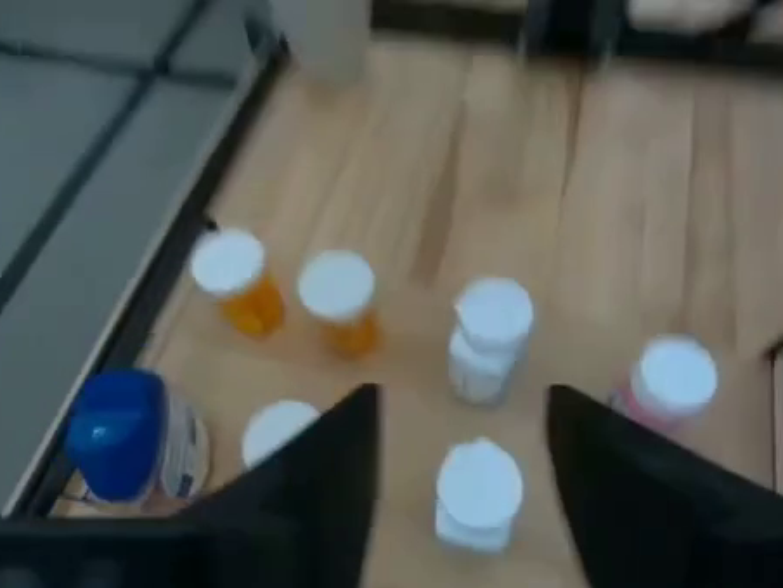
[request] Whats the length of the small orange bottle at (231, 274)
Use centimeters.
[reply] It's 7.7 cm long.
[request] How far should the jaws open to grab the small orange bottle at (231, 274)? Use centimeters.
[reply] Close to 3.7 cm.
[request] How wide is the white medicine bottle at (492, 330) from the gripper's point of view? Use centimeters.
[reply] Maybe 4.3 cm.
